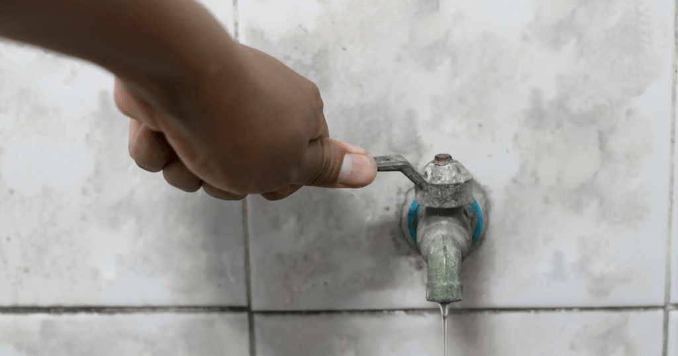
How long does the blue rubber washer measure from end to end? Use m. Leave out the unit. 0.037
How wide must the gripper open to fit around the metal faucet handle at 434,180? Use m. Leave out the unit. 0.025
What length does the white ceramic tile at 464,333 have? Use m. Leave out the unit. 0.207
